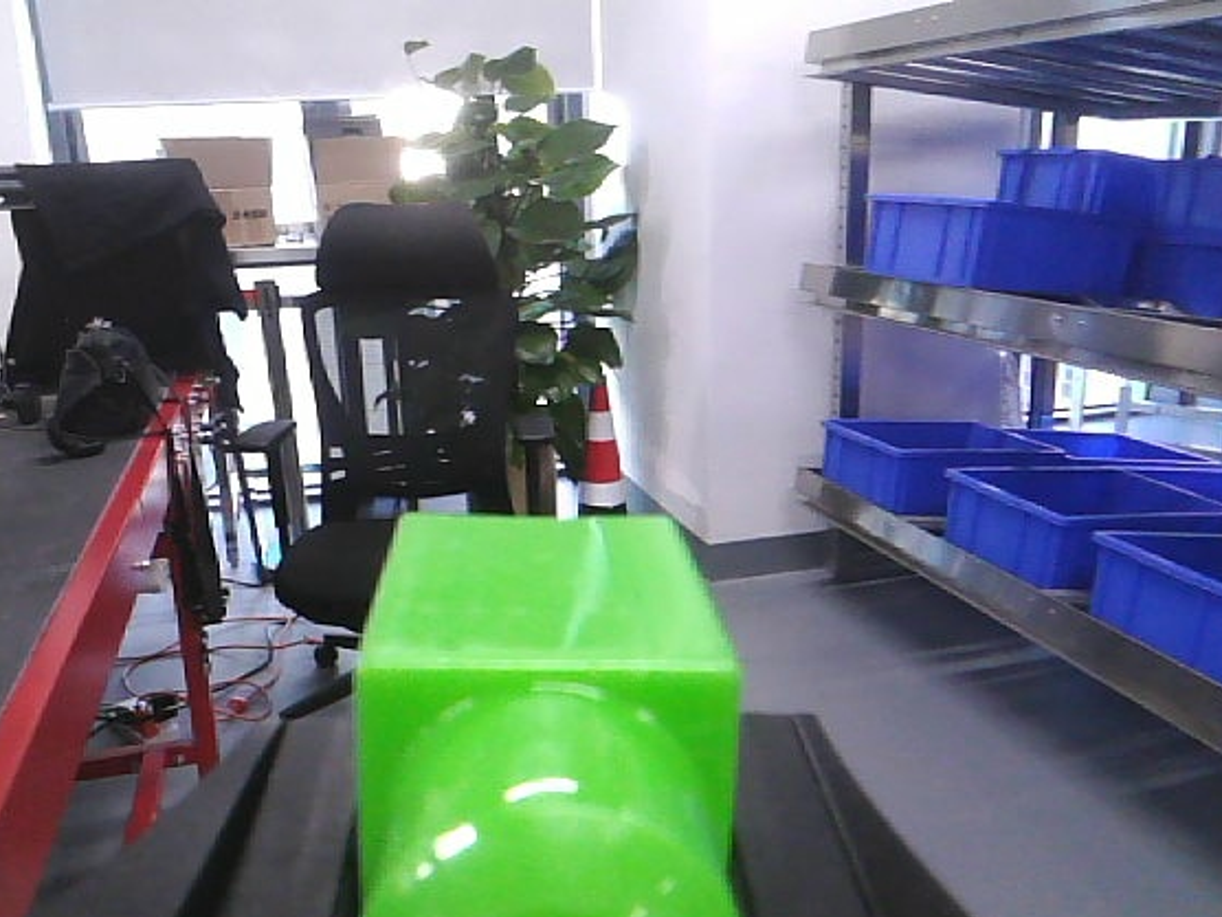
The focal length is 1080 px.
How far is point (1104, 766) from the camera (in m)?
2.03
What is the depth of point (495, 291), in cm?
231.4
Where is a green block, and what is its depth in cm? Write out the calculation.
Position in the image: (543, 638)
Endpoints: (357, 783), (735, 783)
Size in the image = 735 − 357 = 378 px
True size ≈ 3.0 cm
Distance = focal length × true size ÷ size in the image = 1080 × 3.0 ÷ 378 = 8.6 cm
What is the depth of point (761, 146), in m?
2.55
